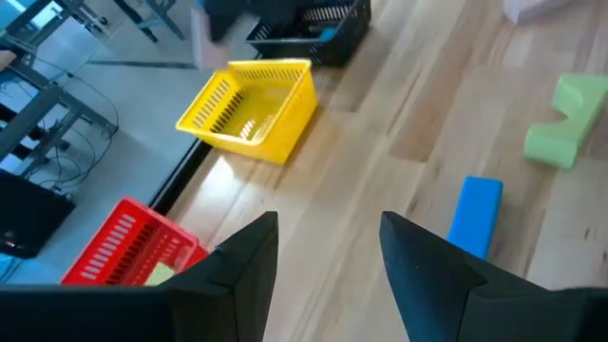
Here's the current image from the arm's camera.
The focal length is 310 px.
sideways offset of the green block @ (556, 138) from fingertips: 16cm to the right.
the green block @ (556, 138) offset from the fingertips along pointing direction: 10cm.
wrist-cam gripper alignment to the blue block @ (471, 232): 10cm to the right, then 5cm down.
